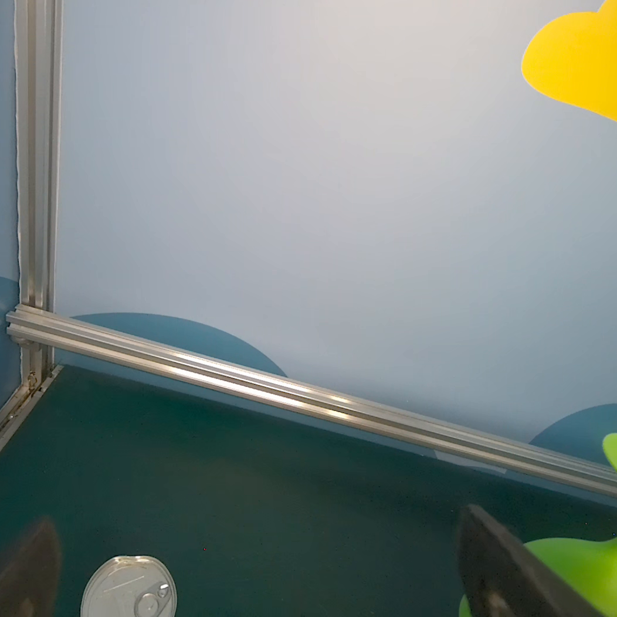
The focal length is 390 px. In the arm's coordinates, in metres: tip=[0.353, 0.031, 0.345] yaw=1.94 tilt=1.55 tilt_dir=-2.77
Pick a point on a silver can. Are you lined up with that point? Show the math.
Silver can: at (129, 586)
Going straight down, the gripper lands: below the picture
Offset right in the picture: about -0.025 m
Offset up in the picture: about 0.126 m
Picture right, in the arm's axes = (cos(yaw), sin(yaw)) = (cos(1.94), sin(1.94)) = (-0.361, 0.933)
Picture up, in the arm's axes = (-sin(yaw), cos(yaw)) = (-0.933, -0.361)
Move = offset right * picture right + offset up * picture up = -0.025 * (-0.361, 0.933) + 0.126 * (-0.933, -0.361) = (-0.109, -0.069) m
Goal = tip + move = (0.353, 0.031) + (-0.109, -0.069) = (0.244, -0.038) m
Length of the move = sqrt((-0.109)^2 + (-0.069)^2) = 0.129 m
Lined up (within 0.02 m)? 0.129 >= 0.02, so no
